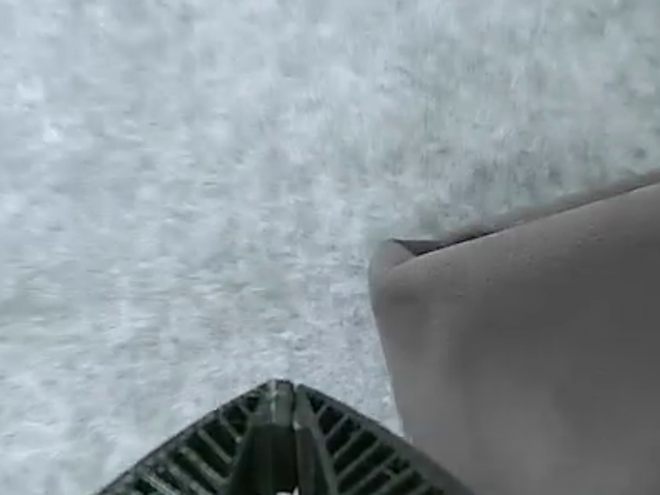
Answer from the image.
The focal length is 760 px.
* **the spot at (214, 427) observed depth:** 11.7 centimetres
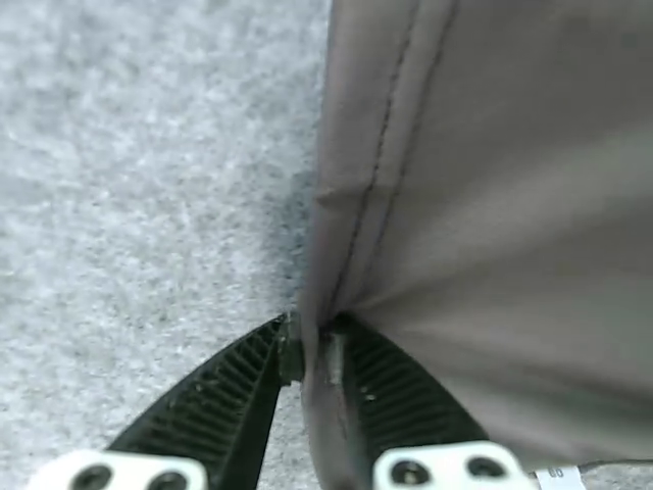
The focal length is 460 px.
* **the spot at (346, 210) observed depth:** 10.1 centimetres
